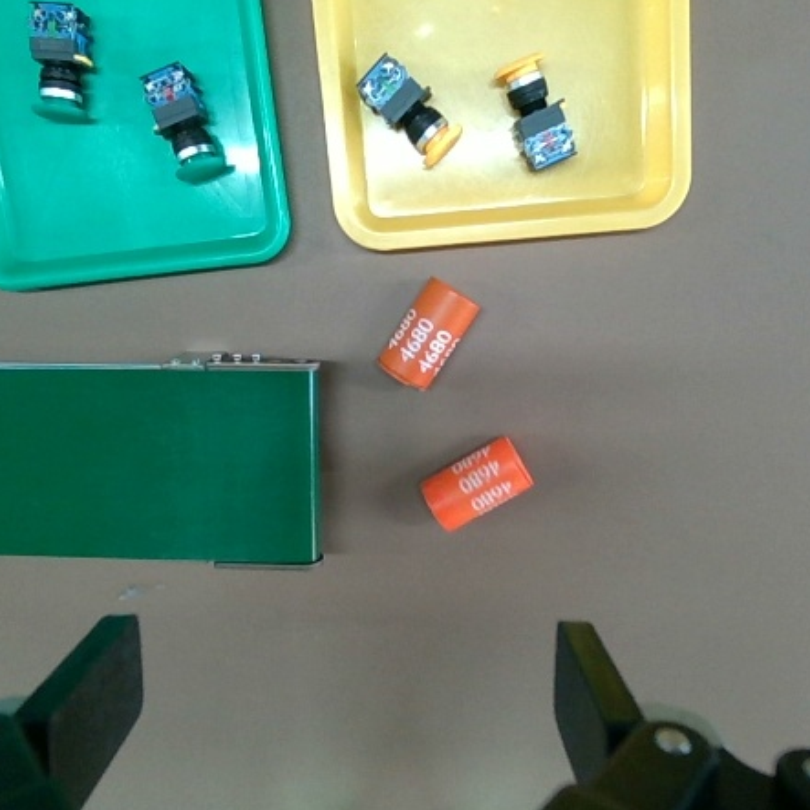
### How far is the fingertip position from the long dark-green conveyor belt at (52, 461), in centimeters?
44.2 cm.

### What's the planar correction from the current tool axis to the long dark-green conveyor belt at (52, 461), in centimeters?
Left 24.8 cm; down 4.3 cm.

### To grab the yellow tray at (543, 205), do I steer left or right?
Right.

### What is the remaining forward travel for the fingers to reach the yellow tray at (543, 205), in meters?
0.401 m.

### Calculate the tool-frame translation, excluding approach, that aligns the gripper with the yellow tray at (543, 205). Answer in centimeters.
Right 12.5 cm; up 15.0 cm.

